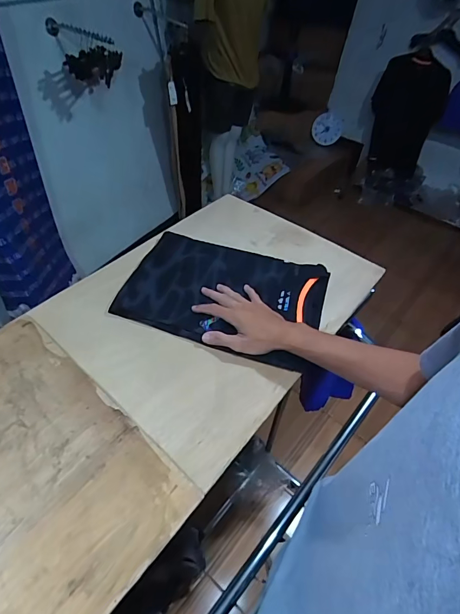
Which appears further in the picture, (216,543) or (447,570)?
(216,543)

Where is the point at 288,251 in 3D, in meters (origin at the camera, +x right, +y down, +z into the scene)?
(0.121, -0.115, 0.782)

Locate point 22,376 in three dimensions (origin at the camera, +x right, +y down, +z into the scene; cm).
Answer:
(-30.5, 10.1, 55.3)

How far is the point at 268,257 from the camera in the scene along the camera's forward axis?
760 mm

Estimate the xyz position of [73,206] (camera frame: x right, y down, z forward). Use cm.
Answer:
(-82.5, -53.3, 199.1)

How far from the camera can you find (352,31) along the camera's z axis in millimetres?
2197

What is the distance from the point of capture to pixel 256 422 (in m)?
0.535

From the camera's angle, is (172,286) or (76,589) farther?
(172,286)

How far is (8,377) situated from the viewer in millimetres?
543

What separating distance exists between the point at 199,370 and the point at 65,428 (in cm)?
20.2

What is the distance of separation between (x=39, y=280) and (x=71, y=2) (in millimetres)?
1151

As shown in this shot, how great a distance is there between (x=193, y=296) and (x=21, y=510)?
388 mm

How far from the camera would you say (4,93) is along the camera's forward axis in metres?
1.322

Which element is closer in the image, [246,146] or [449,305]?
[449,305]

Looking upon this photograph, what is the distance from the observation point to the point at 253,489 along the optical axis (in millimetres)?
1382

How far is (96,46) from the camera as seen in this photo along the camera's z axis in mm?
1595

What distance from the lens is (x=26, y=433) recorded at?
0.496 metres

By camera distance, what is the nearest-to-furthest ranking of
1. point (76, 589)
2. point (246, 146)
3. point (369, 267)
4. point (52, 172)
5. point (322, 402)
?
point (76, 589) < point (369, 267) < point (322, 402) < point (52, 172) < point (246, 146)

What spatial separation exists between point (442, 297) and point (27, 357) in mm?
2190

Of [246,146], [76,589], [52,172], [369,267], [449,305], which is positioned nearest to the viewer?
[76,589]

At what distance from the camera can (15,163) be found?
140.8 centimetres

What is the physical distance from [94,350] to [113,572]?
0.983 feet

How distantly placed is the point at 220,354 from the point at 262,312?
96 mm
